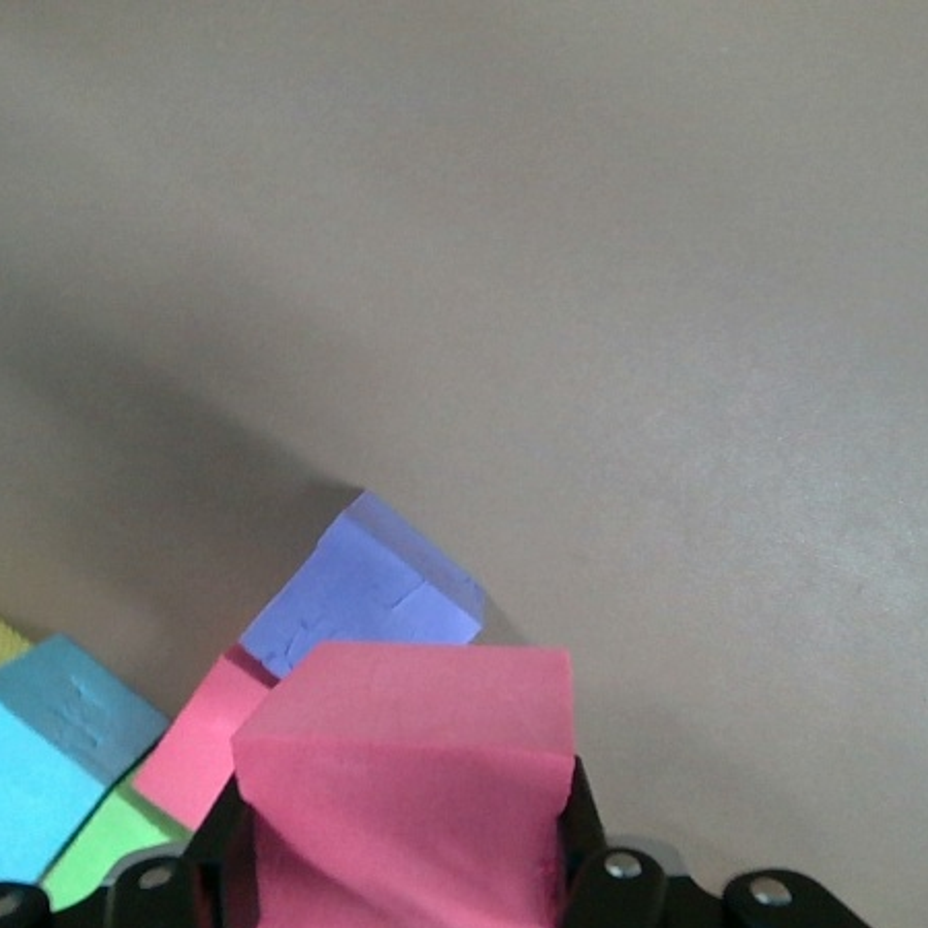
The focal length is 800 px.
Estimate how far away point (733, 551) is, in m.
0.320
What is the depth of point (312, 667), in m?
0.169
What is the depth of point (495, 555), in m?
0.325
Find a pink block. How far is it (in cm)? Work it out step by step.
Position in the image: (405, 772)
Edges: (258, 816), (555, 816)
Apparent span = 555 - 258 = 297 px
True span: about 5.1 cm
Depth = focal length * true span / apparent span = 800 * 5.1 / 297 = 13.7 cm
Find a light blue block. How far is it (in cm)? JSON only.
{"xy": [38, 737], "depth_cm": 28.0}
